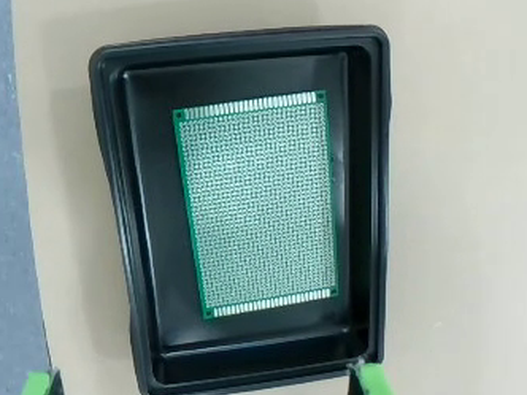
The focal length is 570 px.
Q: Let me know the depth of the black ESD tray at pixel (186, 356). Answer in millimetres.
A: 319 mm
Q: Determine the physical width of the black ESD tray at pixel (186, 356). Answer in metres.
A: 0.131 m
